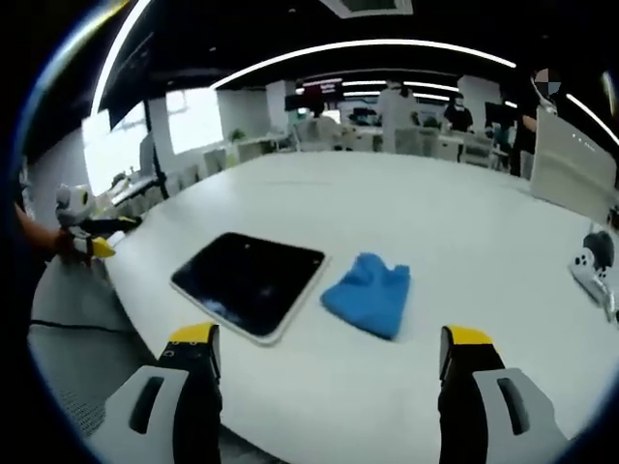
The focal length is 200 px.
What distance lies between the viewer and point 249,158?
3.822 meters

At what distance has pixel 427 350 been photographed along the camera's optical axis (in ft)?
0.524

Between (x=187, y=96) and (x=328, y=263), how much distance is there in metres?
5.767

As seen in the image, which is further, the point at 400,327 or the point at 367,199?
the point at 367,199

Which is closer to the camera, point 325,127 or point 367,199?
point 367,199

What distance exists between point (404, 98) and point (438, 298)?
2.453 metres

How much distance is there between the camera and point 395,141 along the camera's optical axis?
1.633 metres

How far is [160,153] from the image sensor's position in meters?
3.276

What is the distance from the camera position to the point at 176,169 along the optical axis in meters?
3.756

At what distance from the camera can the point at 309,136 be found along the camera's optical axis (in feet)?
7.106

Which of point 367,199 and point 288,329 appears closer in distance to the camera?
point 288,329

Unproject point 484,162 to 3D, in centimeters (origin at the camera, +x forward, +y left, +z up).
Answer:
(224.5, -251.7, 113.5)

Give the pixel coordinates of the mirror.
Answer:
(250, 281)

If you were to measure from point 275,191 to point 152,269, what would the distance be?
402mm

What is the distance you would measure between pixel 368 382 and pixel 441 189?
1.838 ft

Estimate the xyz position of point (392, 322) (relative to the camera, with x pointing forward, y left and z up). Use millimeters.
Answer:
(181, -71, -86)

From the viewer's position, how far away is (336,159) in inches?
36.52

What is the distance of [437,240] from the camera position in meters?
0.313
